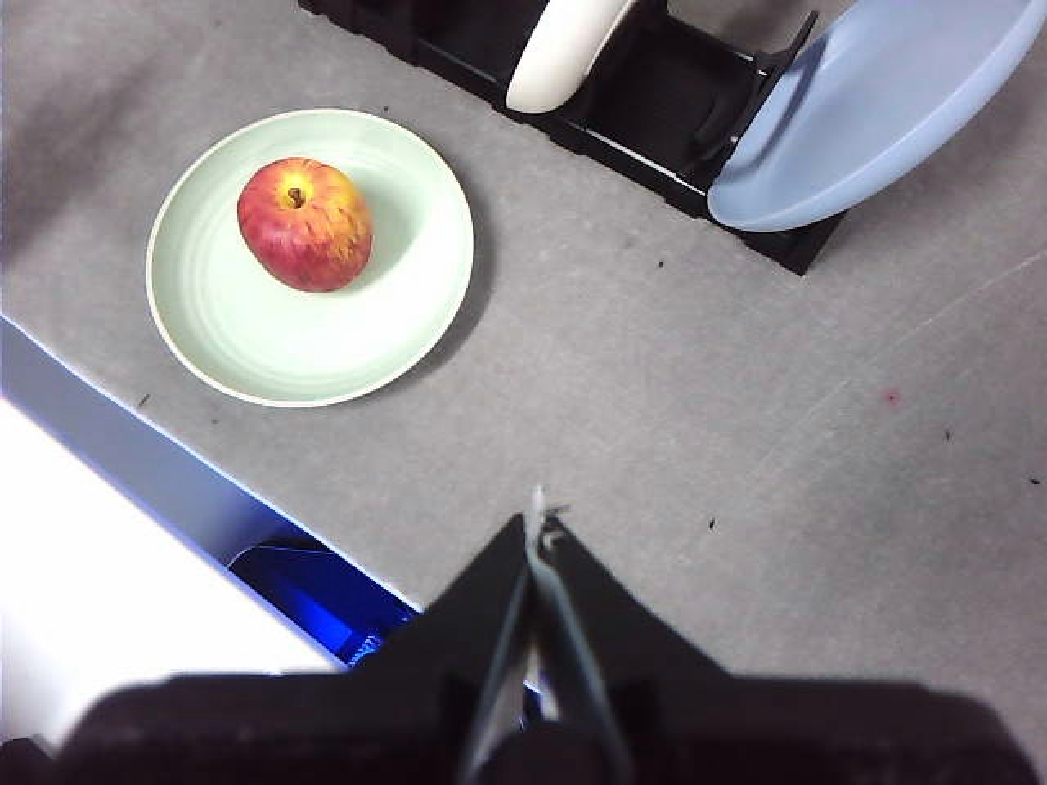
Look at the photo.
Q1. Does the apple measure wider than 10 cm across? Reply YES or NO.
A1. NO

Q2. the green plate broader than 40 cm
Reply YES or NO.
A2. NO

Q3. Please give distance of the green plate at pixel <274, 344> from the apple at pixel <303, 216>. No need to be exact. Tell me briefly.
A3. It's about 9 cm.

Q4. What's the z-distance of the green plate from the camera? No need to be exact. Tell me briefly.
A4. Around 45 cm.

